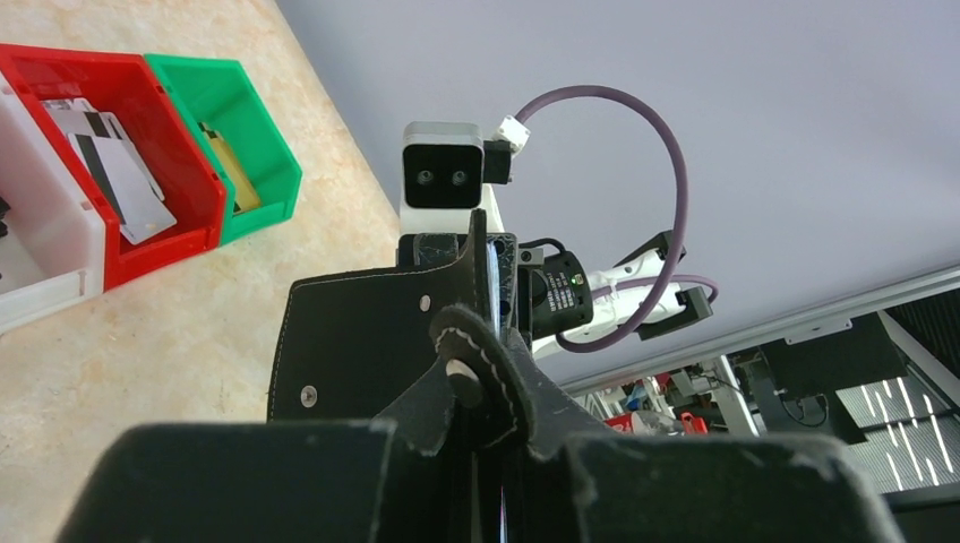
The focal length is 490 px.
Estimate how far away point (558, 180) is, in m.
0.86
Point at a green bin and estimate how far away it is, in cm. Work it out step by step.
Position in the image: (208, 85)
Edges: (201, 59), (268, 225)
Size in pixels = √((268 - 201)² + (225 - 59)²) = 179 px
True size ≈ 18.2 cm
Distance = focal length · true size / size in pixels = 490 · 18.2 / 179 = 49.8 cm
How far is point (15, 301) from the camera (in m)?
0.33
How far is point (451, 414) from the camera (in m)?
0.08
